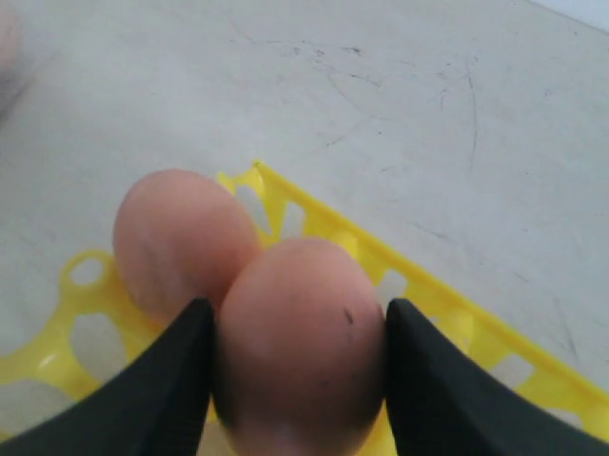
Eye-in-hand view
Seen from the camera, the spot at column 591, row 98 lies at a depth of 26.8 centimeters.
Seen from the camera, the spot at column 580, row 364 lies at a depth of 18.2 centimeters.
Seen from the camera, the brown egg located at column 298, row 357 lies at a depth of 9.3 centimeters.
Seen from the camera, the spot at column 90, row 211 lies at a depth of 21.4 centimeters.
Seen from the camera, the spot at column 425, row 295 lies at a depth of 17.1 centimeters.
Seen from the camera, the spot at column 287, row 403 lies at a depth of 9.3 centimeters.
